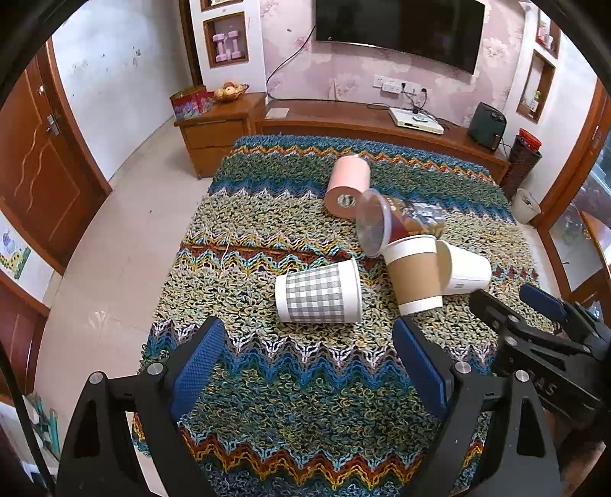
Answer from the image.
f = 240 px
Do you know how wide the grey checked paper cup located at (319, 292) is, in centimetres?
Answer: 5.7cm
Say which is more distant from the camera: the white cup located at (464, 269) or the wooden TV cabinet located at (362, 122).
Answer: the wooden TV cabinet
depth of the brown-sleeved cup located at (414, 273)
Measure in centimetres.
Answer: 23.8cm
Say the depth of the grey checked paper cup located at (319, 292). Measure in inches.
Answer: 8.8in
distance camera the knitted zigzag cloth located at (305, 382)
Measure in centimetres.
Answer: 23.1cm
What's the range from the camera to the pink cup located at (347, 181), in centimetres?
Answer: 31.4cm
